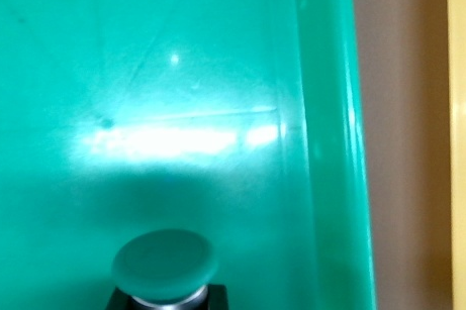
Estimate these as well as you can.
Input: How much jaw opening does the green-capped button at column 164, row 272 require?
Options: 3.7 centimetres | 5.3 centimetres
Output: 3.7 centimetres
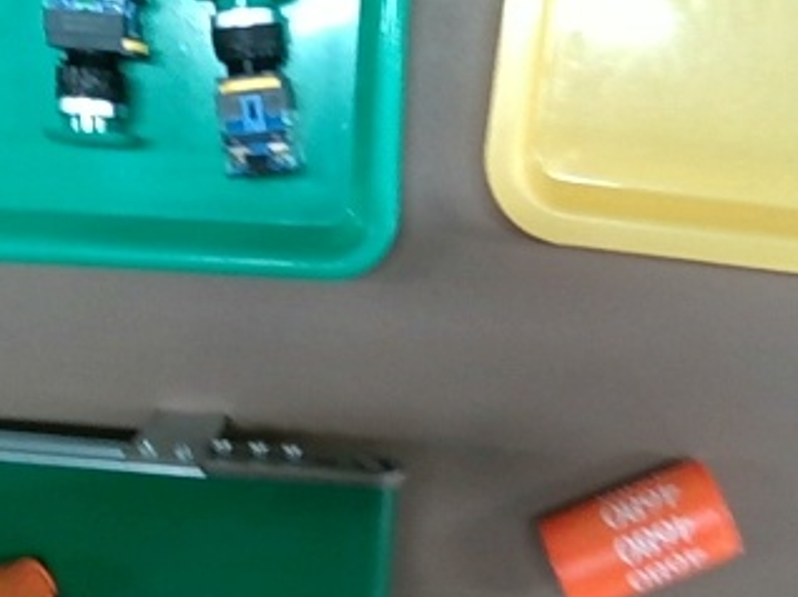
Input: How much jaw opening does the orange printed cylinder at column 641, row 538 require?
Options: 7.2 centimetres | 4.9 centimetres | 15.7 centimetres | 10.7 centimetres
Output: 4.9 centimetres
